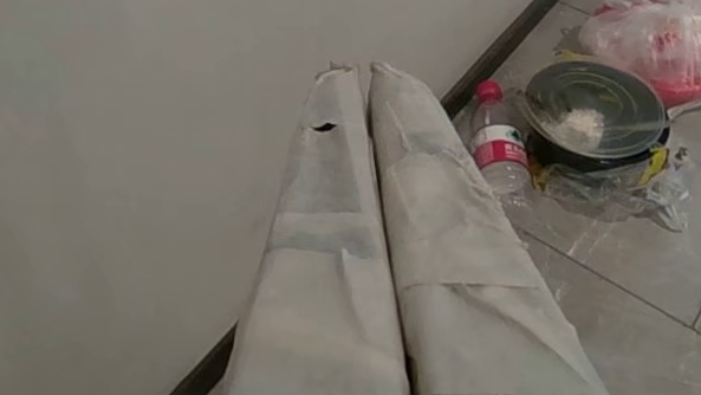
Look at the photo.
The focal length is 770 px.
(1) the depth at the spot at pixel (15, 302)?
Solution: Roughly 49.8 cm.
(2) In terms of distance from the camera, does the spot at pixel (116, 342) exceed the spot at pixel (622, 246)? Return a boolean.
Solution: False
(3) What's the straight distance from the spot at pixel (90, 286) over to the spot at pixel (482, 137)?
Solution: 55.3 cm or so.
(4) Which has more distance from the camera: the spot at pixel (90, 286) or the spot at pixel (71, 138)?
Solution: The spot at pixel (90, 286) sits farther back.
